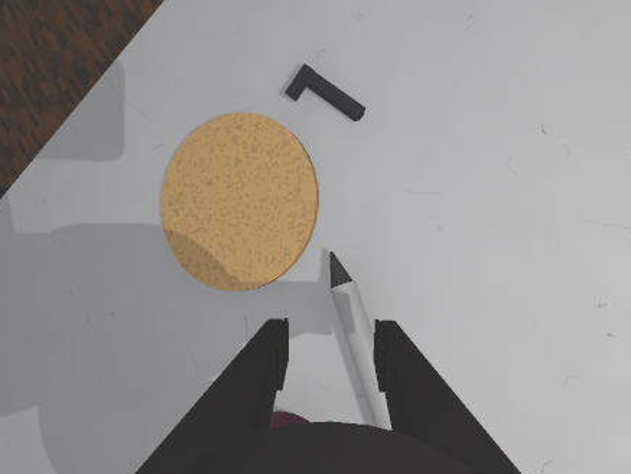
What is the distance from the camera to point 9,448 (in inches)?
11.18

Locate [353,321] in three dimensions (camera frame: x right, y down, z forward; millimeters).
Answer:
(17, 39, 186)

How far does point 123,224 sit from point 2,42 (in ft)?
6.62

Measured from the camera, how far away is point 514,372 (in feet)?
0.57

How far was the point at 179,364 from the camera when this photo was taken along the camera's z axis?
9.28 inches

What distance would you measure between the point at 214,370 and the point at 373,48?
0.19 meters

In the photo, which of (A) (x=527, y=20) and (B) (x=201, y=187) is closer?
(A) (x=527, y=20)

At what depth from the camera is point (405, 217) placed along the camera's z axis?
193mm

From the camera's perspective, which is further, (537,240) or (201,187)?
(201,187)

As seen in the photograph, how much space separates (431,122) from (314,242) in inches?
3.17

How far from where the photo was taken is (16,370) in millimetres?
285

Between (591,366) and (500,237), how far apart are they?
6.3 centimetres

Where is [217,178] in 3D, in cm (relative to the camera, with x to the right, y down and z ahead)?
(-5.4, -3.2, 22.7)

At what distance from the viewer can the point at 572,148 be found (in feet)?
0.56

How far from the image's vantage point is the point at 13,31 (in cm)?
169.1

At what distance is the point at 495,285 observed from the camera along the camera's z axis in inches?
6.98
